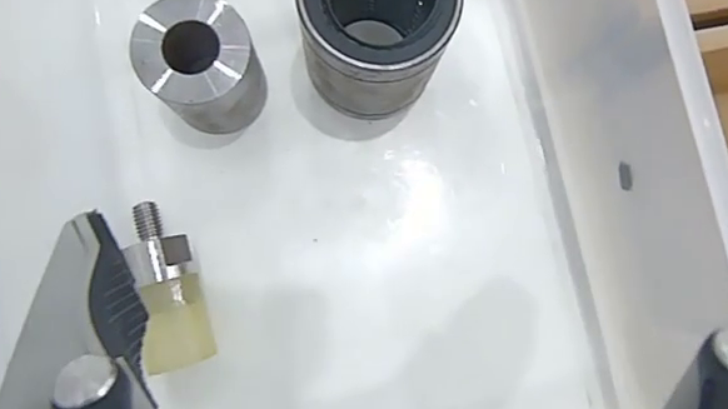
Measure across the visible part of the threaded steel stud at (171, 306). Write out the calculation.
Real size ≈ 5.9 cm
Opposite edges: (154, 204), (182, 368)
Size in pixels = √((182 − 154)² + (368 − 204)²) = 166 px
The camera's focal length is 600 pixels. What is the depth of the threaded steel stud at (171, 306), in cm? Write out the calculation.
Distance from the camera = focal length × real size / size in pixels = 600 × 5.9 / 166 = 21.3 cm
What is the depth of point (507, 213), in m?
0.249
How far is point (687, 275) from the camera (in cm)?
18.4
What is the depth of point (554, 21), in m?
0.237
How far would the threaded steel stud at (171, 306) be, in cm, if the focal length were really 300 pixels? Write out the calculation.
Distance from the camera = focal length × real size / size in pixels = 300 × 5.9 / 166 = 10.7 cm
